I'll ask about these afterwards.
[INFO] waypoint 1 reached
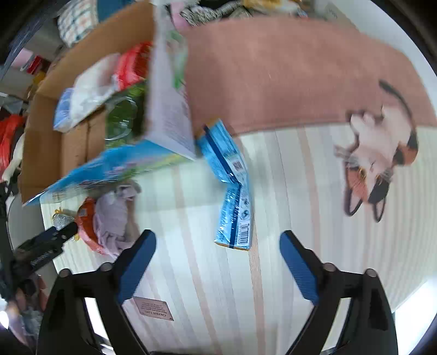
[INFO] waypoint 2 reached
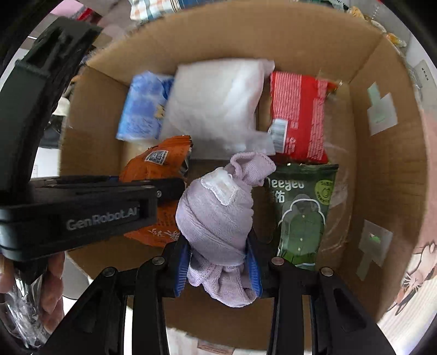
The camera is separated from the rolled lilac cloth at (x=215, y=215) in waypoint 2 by 9 cm.
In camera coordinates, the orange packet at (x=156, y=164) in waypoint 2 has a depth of 13 cm.
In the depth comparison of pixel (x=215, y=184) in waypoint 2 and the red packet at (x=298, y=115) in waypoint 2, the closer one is pixel (x=215, y=184) in waypoint 2.
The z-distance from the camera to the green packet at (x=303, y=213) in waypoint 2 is 13 cm.
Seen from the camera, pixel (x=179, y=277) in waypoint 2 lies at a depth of 7 cm.
